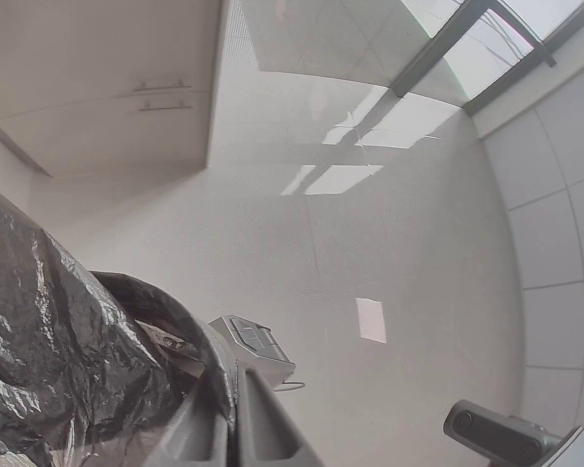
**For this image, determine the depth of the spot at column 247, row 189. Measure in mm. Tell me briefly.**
1024 millimetres or so.

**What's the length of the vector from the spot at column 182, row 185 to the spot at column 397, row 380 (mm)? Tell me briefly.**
I'd say 1280 millimetres.

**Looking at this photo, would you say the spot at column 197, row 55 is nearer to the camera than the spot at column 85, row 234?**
yes

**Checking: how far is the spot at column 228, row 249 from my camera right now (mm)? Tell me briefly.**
The depth is 938 millimetres.

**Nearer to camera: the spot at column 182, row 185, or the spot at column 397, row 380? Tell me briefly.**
The nearer one is the spot at column 182, row 185.

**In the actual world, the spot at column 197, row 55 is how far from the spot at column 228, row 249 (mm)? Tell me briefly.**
It's about 659 millimetres.

